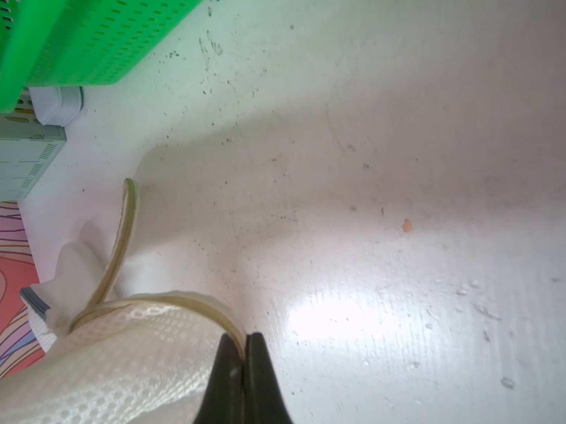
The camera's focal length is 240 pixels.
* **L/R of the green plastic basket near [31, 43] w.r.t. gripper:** left
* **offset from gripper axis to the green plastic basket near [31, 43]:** left 11 centimeters, up 11 centimeters
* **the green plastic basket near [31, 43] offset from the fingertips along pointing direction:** 8 centimeters
